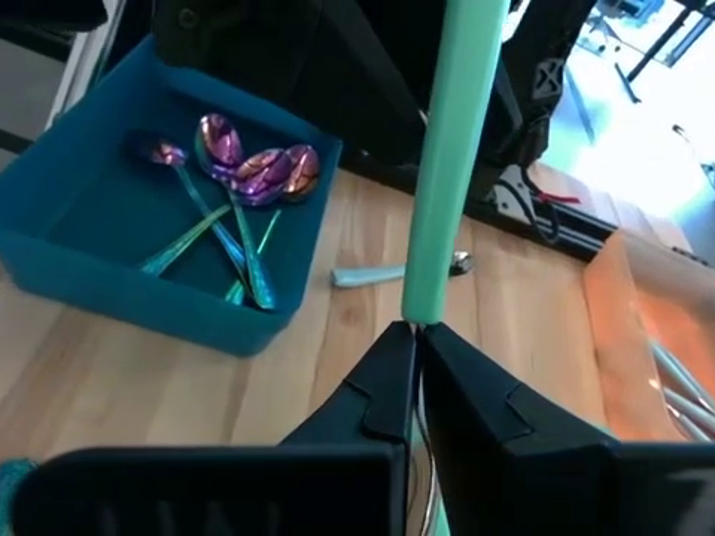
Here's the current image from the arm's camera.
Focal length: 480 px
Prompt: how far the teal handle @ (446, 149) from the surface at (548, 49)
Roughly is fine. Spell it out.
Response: fifteen inches

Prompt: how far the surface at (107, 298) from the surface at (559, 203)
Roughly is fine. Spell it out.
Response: twenty inches

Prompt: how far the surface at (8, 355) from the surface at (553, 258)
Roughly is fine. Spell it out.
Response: twenty inches

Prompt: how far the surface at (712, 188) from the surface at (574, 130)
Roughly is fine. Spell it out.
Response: forty-seven inches

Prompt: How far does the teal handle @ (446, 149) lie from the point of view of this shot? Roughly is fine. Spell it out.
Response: four inches

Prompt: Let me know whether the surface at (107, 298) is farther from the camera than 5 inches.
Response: yep

